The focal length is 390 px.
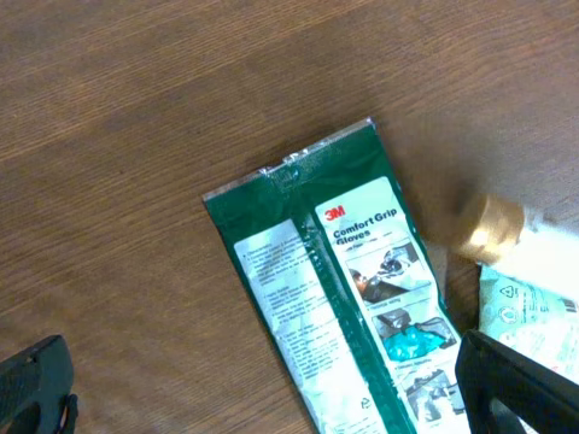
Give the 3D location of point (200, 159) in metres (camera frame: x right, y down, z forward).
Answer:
(-0.072, -0.046, 0.311)

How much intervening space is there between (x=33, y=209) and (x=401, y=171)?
29.7 centimetres

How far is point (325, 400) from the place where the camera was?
0.305 meters

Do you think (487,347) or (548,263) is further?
(548,263)

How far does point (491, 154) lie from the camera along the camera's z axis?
0.345 meters

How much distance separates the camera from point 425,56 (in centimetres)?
33.9

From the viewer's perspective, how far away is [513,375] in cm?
7.8

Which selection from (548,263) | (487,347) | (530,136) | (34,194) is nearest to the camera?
(487,347)

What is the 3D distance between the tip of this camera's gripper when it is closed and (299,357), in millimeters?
223

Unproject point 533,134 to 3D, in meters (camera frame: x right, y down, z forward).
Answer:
(0.212, -0.072, 0.351)

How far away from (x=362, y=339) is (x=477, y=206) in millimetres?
143

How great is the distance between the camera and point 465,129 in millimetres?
342

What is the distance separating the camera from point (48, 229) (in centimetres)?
29.3

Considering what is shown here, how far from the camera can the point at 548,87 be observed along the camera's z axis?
354mm

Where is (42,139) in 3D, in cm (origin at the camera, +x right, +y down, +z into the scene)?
(-19.4, -6.1, 29.4)

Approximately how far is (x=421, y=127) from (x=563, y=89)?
13.6 cm

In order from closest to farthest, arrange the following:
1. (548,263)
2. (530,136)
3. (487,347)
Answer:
(487,347) → (548,263) → (530,136)

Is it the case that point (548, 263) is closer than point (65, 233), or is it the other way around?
point (65, 233)

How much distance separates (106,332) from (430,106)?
0.322 m

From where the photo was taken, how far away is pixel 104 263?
298 mm

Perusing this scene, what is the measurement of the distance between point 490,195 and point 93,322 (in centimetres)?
33.2

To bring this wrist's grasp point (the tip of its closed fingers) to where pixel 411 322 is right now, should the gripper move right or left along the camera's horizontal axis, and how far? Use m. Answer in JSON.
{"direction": "right", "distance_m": 0.099}

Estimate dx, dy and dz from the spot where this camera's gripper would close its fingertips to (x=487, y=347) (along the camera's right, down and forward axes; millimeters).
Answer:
(50, -5, -7)

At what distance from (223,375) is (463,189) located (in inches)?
9.89

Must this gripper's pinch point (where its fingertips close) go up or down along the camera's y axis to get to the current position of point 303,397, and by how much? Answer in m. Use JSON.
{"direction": "down", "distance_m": 0.107}

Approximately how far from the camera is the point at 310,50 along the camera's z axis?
326 mm

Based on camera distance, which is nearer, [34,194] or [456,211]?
[34,194]
